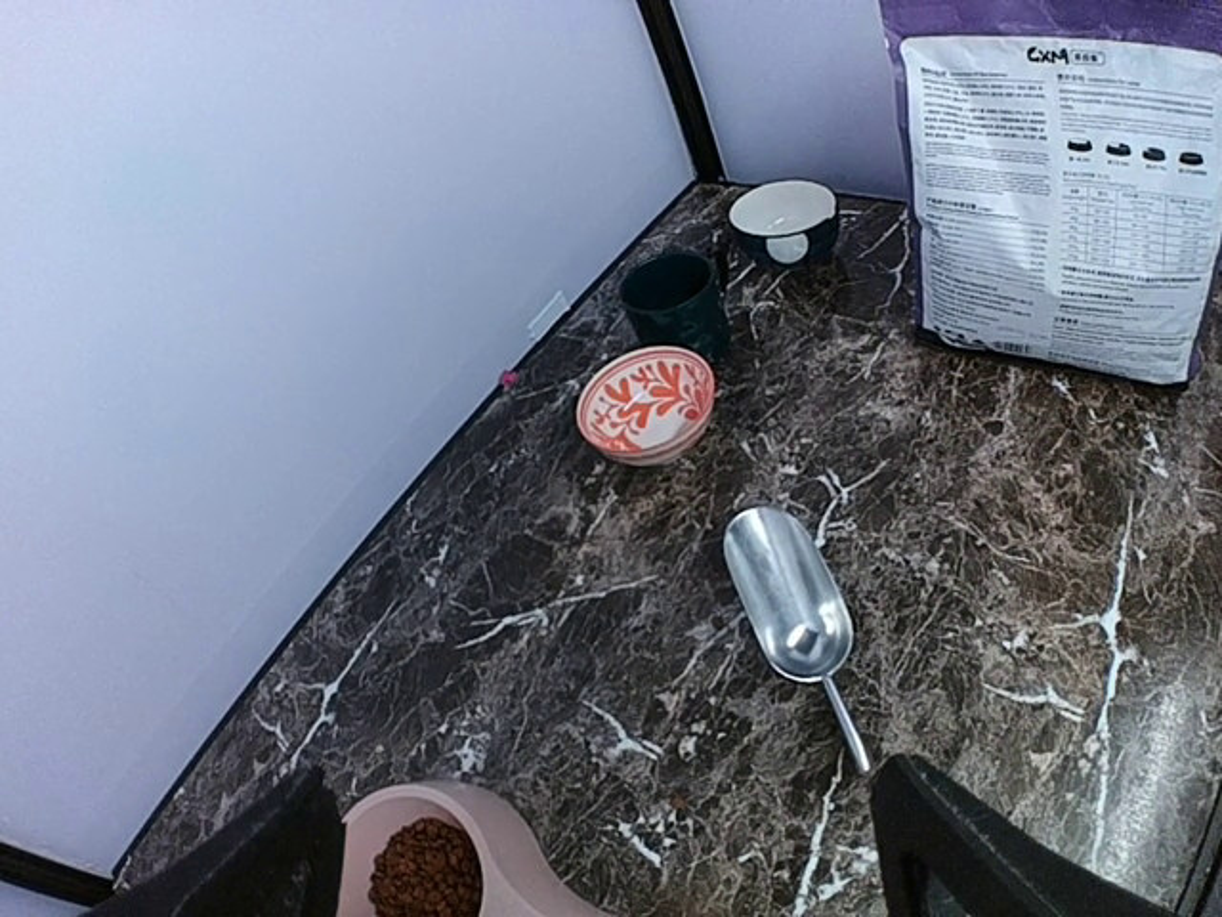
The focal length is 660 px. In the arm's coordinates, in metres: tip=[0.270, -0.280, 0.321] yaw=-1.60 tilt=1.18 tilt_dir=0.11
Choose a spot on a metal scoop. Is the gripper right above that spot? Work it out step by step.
Metal scoop: pixel (791, 597)
Going straight down, the gripper lands at: (787, 897)
Error right in the picture ≈ 0.029 m
Error up in the picture ≈ 0.173 m
Picture right, in the arm's axes = (cos(yaw), sin(yaw)) = (cos(-1.60), sin(-1.60)) = (-0.029, -1.000)
Picture up, in the arm's axes = (-sin(yaw), cos(yaw)) = (1.000, -0.029)
Move = error right × picture right + error up × picture up = 0.029 × (-0.029, -1.000) + 0.173 × (1.000, -0.029) = (0.172, -0.034) m
Target = tip + move = (0.270, -0.280) + (0.172, -0.034) = (0.442, -0.314) m
Distance to move = √(0.172² + (-0.034)²) = 0.175 m
Lined up (within 0.02 m)? 0.175 ≥ 0.02, so no
